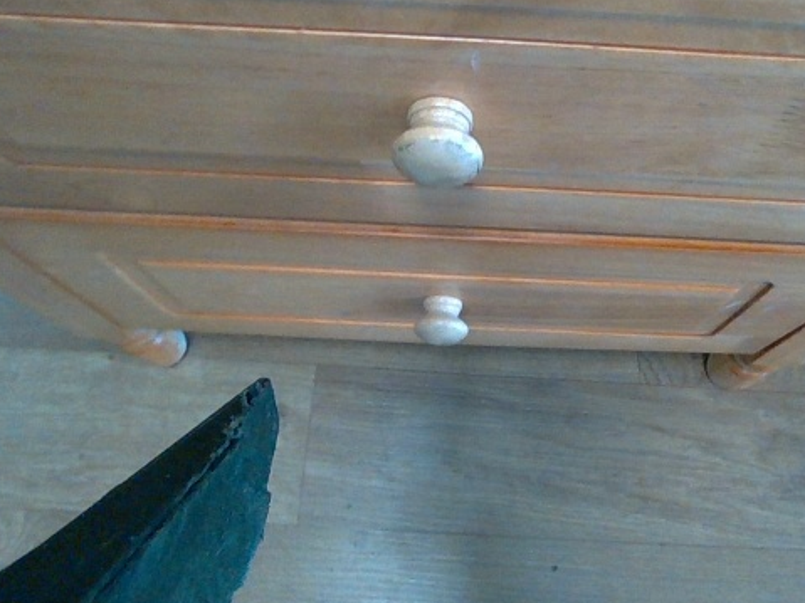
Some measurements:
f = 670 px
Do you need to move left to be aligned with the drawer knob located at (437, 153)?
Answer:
yes
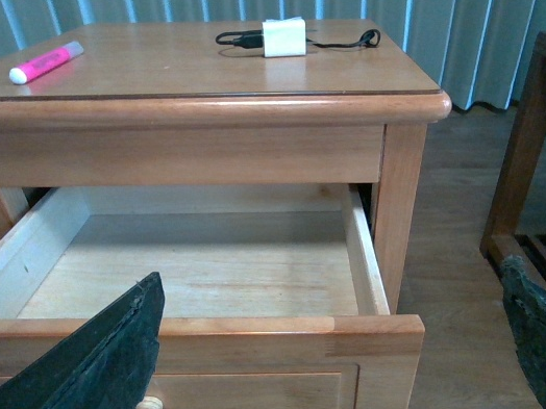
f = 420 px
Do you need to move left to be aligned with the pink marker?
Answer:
yes
